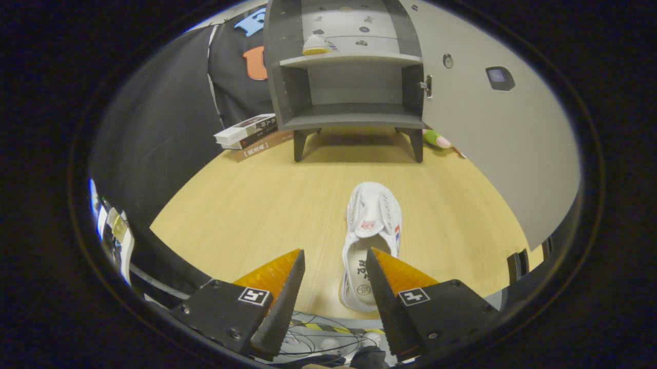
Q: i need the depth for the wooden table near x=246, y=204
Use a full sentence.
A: By my estimate, the wooden table near x=246, y=204 is 333 mm from the camera.
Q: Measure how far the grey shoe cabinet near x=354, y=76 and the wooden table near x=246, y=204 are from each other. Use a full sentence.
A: The grey shoe cabinet near x=354, y=76 and the wooden table near x=246, y=204 sit about 568 mm from each other.
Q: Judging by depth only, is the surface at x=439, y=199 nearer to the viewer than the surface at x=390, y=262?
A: No
